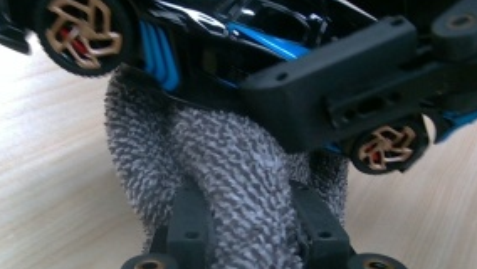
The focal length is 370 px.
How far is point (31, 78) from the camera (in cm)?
19.8
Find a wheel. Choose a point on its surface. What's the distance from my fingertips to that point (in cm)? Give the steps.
Where the fingertips would meet: at (239, 211), depth ≈ 11.4 cm
Wheel: at (86, 31), depth ≈ 8.1 cm
Ahead = object depth − fingertip depth = 8.1 − 11.4 = -3.3 cm
Right of the fingertips ≈ -3.7 cm
Down from the fingertips ≈ -4.2 cm
Total distance = √(ahead² + right² + down²) = √((-3.3)² + (-3.7)² + (-4.2)²) = 6.5 cm
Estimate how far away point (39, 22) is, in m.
0.08
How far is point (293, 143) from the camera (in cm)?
9.3
